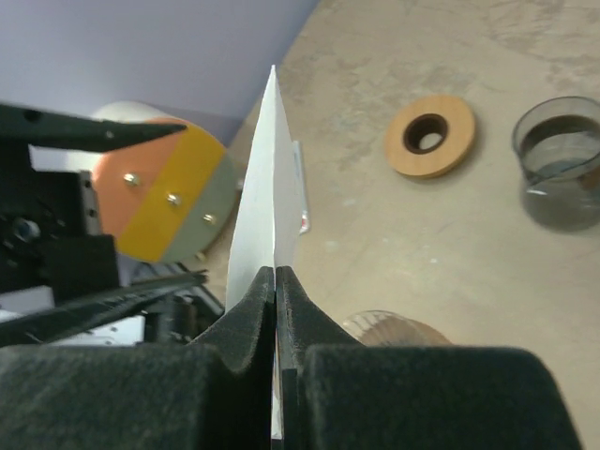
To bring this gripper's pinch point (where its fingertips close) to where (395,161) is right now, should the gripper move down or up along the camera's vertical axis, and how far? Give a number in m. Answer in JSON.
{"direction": "up", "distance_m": 0.103}

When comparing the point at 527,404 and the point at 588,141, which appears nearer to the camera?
the point at 527,404

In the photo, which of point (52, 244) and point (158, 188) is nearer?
point (52, 244)

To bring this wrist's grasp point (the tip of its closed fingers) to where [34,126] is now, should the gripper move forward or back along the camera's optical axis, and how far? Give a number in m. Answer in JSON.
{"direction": "forward", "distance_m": 0.063}

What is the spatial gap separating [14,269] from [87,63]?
1.691 ft

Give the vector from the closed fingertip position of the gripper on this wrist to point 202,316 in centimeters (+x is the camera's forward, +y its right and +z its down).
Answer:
(48.8, -14.5, 12.7)

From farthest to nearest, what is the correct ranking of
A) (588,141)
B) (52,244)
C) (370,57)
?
(370,57), (588,141), (52,244)

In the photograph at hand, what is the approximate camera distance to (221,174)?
0.67 metres

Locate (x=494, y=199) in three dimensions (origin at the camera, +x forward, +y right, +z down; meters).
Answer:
(0.495, 0.231, -0.031)

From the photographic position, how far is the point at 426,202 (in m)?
0.54

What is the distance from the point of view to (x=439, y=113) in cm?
54.6

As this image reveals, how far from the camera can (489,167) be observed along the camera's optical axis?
51.1 cm

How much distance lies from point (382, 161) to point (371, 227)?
0.10 meters

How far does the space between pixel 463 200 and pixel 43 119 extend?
1.494 ft

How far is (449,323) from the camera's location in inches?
18.61

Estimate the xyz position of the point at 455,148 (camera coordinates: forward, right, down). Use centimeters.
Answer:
(51.7, 19.2, -9.5)

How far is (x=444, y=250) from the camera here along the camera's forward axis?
0.51m

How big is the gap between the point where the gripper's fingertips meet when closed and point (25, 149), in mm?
182

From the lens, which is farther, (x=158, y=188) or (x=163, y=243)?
(x=163, y=243)

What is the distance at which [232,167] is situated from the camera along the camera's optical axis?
68.1 cm

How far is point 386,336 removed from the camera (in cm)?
36.1

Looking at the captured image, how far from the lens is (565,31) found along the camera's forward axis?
519 millimetres

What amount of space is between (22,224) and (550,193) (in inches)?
16.66

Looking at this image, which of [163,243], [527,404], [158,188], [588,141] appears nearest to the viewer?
[527,404]

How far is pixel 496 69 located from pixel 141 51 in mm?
547

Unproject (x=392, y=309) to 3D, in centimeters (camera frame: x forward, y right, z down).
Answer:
(51.5, 11.5, 10.6)

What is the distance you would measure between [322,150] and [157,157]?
0.26 metres
